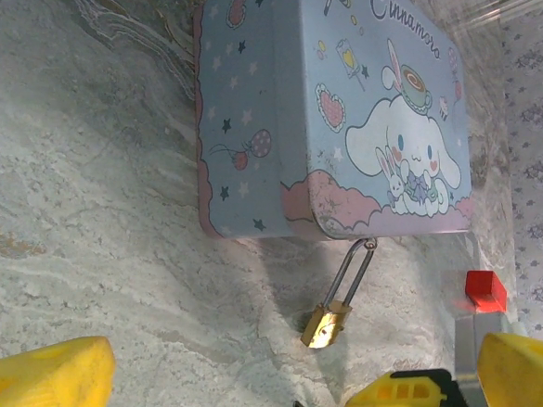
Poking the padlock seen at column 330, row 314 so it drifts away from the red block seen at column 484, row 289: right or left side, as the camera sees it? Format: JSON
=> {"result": "right"}
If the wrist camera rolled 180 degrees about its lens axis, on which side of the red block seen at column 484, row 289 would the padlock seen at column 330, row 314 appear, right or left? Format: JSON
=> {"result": "right"}
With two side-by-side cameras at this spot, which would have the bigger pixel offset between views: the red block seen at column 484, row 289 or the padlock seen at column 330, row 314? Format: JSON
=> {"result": "the padlock"}
